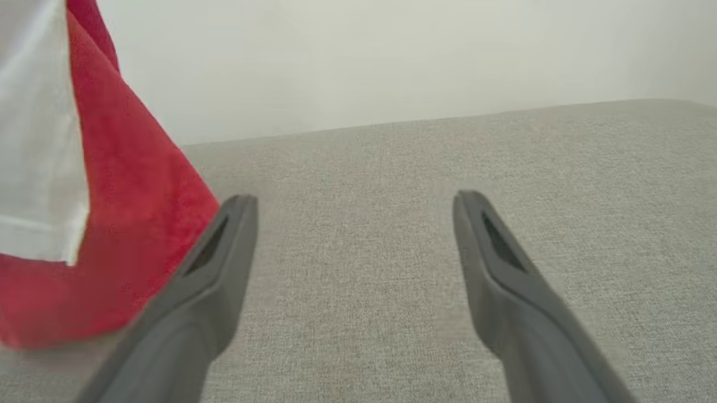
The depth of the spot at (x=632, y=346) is 231 mm.
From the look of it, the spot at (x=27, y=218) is 192 mm from the camera.
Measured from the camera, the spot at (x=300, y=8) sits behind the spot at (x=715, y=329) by 369 mm.
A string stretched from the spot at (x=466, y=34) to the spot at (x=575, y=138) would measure 256 mm.
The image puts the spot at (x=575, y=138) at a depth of 416 mm.
